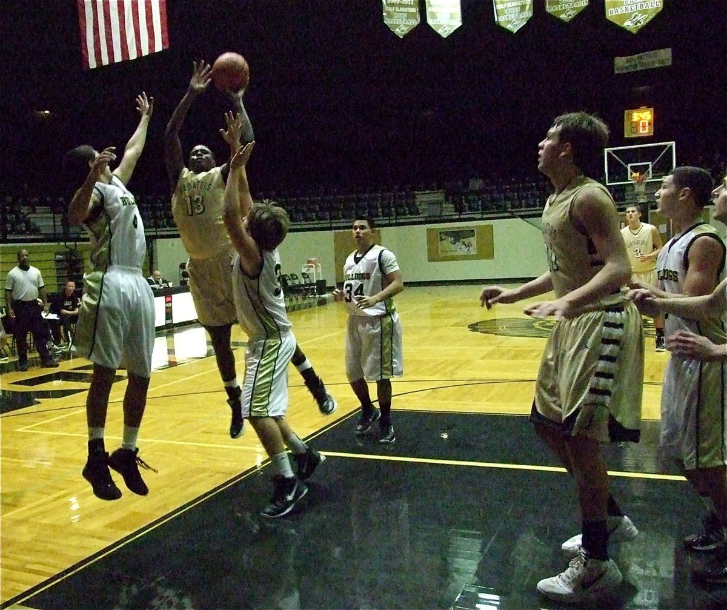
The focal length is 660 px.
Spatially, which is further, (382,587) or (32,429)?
(32,429)

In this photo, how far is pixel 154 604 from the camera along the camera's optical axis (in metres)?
2.59

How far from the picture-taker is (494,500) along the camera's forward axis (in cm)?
349

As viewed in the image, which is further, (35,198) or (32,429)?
(35,198)

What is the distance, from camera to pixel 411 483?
3.84 meters

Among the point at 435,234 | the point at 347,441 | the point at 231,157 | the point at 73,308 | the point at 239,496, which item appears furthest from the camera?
the point at 435,234

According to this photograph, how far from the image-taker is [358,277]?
487 centimetres

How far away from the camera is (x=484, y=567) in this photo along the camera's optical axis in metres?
2.75

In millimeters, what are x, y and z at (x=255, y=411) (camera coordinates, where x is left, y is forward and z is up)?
(549, 3387, -542)

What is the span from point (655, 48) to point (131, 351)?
57.4 feet

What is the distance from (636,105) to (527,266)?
18.6ft

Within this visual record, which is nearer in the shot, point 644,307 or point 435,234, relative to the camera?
point 644,307

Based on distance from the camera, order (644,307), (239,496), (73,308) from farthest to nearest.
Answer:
(73,308)
(239,496)
(644,307)

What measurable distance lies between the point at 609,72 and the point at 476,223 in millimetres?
5949

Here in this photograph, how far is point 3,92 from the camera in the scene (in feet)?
44.3

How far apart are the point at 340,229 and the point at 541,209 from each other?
6.45 meters

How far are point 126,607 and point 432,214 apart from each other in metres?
20.9

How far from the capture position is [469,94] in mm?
20453

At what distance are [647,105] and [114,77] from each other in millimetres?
14449

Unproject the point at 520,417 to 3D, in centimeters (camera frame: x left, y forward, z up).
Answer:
(-123, 519, -88)

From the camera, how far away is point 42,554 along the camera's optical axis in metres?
3.14

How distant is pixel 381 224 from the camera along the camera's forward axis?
22609 millimetres

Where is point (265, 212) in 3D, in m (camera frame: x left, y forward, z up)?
(0.50, 3.39, 0.47)
